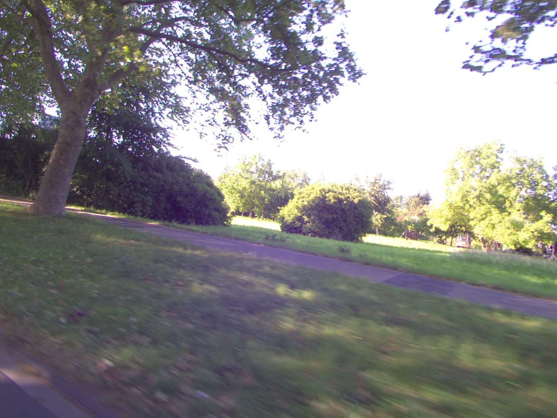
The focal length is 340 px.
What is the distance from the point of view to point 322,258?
10.5 m

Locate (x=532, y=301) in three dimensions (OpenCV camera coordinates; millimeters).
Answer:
(5623, 1980, 7310)

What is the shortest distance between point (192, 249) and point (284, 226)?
2658 centimetres

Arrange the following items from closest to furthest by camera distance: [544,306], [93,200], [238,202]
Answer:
[544,306] < [93,200] < [238,202]

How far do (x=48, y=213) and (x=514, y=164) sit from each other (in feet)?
137

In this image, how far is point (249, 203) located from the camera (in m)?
66.6

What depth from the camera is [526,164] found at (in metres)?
36.3

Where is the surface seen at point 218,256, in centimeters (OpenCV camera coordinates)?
(-142, 110, 822)

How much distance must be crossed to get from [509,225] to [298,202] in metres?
22.5

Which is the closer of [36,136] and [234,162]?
[36,136]

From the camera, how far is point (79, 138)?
38.9ft

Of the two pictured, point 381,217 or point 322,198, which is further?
point 381,217

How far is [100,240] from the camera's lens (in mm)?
8628

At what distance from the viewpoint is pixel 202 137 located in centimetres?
1869

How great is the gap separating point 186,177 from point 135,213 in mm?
6182

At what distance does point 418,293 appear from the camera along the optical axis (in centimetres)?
627

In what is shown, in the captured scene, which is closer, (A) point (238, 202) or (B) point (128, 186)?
(B) point (128, 186)

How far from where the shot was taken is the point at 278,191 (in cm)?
6912

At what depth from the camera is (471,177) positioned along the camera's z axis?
4018 centimetres

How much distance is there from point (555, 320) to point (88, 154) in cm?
2924

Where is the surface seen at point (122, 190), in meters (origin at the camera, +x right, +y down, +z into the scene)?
(-10.15, -1.14, 22.98)

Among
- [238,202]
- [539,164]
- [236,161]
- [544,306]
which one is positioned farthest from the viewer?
[236,161]

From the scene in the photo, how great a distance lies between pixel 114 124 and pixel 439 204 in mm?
38864
